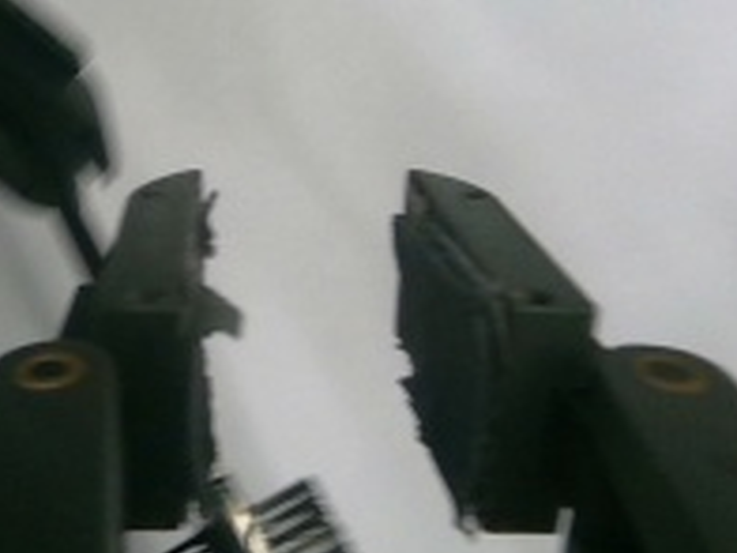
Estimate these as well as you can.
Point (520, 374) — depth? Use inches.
~3.1 inches

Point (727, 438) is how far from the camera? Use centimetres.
~7.0 centimetres

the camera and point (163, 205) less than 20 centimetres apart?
yes

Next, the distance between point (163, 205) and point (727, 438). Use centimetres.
~6.3 centimetres

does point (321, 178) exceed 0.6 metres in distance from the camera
no

